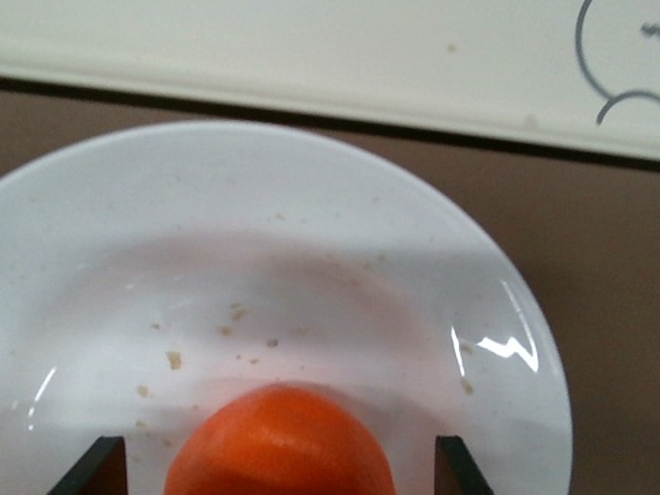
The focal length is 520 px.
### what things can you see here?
there's a white plate with crumbs and a round orange-red thing on it, plus part of a cream-coloured panel with dark curved lines.

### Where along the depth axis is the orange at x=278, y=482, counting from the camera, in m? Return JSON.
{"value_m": 0.142}

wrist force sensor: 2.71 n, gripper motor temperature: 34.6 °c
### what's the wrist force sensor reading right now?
the wrist force sensor reads 2.71 n.

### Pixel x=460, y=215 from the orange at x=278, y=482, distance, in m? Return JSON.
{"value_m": 0.096}

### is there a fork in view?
no, there's no fork in view.

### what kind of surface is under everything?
a plain brown surface

